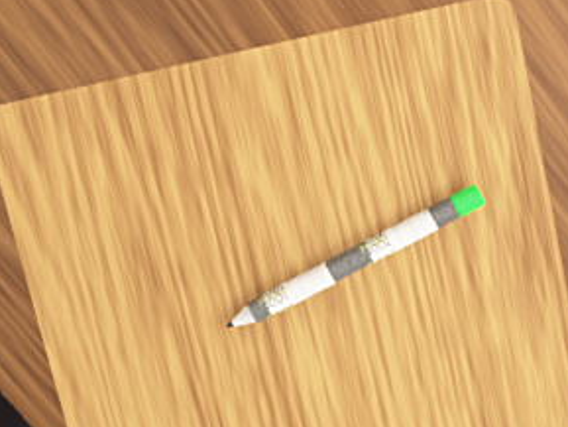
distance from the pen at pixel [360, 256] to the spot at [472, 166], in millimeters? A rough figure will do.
63
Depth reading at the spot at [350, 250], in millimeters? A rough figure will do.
416
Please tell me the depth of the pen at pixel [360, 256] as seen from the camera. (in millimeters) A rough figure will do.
413
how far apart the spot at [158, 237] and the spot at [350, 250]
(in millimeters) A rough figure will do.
86
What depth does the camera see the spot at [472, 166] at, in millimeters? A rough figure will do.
413
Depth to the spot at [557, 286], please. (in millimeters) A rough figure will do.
422
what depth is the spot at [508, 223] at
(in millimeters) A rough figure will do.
417
